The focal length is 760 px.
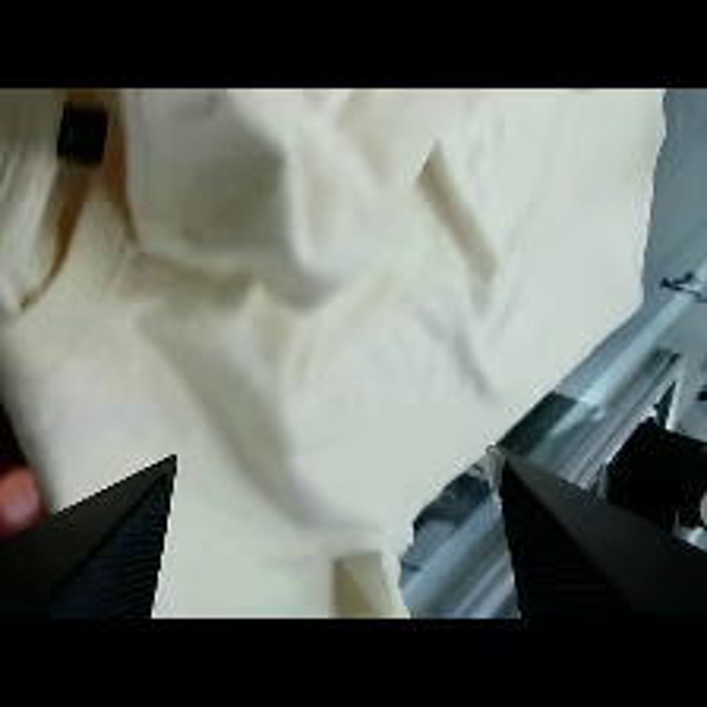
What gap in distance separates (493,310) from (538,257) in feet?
0.19

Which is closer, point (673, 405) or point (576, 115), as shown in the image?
point (576, 115)

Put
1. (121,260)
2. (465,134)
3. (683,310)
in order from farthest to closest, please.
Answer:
(683,310) → (465,134) → (121,260)

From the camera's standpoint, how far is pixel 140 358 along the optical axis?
0.902 ft

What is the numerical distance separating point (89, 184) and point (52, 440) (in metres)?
0.09

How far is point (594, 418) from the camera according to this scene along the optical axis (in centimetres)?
74.2

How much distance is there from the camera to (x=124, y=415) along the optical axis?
0.906 feet

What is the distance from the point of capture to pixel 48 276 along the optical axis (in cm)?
24.0

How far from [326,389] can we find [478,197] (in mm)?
137

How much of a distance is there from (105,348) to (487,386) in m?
0.28

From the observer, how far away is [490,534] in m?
0.62

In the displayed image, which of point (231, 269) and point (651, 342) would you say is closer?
point (231, 269)

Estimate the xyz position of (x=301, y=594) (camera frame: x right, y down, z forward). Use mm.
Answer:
(-15, 123, 405)

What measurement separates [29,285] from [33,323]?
0.039ft

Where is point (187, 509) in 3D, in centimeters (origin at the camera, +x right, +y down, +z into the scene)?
(-5.9, 6.0, 31.8)

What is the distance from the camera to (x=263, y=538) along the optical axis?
1.190ft

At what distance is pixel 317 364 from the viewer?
0.35 metres

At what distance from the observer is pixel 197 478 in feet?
1.04

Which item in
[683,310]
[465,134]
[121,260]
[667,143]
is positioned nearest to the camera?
[121,260]

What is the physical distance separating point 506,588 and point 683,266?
39.3 centimetres

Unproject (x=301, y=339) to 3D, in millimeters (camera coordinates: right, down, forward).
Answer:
(-12, -12, 332)

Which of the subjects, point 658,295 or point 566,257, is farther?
point 658,295

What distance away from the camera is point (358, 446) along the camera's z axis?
39.4 cm
